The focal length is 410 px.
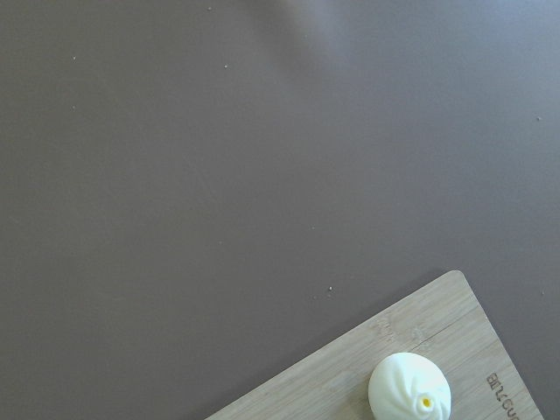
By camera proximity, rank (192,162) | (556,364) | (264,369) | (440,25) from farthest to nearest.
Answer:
(440,25) → (556,364) → (192,162) → (264,369)

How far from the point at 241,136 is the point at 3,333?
0.759ft

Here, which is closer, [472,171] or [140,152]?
[140,152]

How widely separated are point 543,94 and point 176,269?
1.324 ft

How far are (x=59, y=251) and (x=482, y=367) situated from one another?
0.347 meters

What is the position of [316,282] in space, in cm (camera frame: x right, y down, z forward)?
(3.0, 5.8, 33.8)

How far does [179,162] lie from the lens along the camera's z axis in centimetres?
33.6

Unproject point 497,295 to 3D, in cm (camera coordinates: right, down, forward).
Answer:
(19.5, 7.4, 36.5)

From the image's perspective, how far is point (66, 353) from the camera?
0.964 ft

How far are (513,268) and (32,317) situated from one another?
40.2cm

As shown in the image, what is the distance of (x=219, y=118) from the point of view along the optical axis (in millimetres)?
350

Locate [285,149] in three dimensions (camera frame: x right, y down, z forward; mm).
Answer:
(5, -55, 356)

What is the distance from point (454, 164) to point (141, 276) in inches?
11.64

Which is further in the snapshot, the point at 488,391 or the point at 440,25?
the point at 440,25

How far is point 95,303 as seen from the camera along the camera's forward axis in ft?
0.998

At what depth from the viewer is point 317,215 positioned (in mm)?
349

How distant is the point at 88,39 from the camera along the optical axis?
0.342 m

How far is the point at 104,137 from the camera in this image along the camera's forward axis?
0.329 meters

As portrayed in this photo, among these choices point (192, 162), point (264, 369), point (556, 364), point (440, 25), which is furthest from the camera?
point (440, 25)

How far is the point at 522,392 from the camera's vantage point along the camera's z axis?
1.098 feet

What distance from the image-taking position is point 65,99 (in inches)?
12.95

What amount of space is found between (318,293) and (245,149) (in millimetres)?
136
